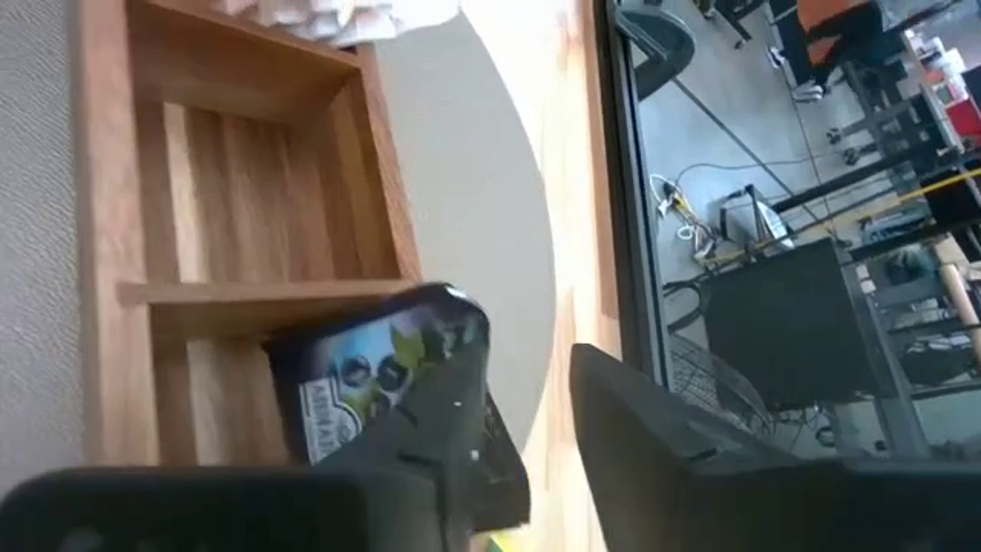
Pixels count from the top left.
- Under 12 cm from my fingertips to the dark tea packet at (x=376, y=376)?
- Yes
